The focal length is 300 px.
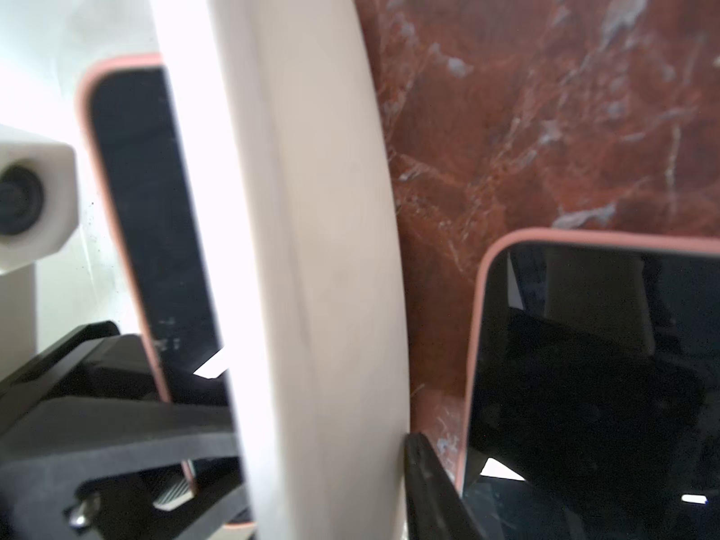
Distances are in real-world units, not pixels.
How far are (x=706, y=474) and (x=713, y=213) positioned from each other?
0.06m

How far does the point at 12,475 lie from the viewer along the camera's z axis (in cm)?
7.4

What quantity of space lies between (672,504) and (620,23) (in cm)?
10.7

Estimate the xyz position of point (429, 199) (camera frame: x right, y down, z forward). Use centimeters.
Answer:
(2.3, -2.2, 10.3)

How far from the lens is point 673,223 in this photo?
0.07 meters

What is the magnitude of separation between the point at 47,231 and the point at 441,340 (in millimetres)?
136

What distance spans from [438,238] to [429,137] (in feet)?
0.10

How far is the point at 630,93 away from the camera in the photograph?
70 mm

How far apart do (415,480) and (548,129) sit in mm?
90

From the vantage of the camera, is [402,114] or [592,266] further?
[402,114]

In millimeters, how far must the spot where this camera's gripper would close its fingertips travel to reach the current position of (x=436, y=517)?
36

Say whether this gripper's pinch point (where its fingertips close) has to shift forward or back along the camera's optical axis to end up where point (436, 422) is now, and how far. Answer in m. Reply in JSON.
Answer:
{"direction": "forward", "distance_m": 0.020}

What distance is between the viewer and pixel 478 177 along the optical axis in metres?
0.09

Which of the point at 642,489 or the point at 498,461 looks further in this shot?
the point at 498,461

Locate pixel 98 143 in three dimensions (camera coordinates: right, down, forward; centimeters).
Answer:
(-5.7, -2.6, 6.8)

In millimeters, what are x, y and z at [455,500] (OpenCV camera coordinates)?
(21, 47, 66)

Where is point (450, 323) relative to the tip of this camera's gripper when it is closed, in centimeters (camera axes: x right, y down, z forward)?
(3.0, -3.4, 1.1)

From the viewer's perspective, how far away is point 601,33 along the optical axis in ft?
0.23

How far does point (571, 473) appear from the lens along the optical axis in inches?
3.30

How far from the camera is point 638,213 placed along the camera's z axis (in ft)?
0.24

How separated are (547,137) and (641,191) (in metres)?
0.03

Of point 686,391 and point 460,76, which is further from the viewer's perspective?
point 460,76

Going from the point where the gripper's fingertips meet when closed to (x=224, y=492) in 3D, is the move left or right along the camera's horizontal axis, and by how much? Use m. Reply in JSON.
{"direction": "left", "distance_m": 0.048}

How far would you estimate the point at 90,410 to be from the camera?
0.09 meters

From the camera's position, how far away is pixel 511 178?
8.7 cm
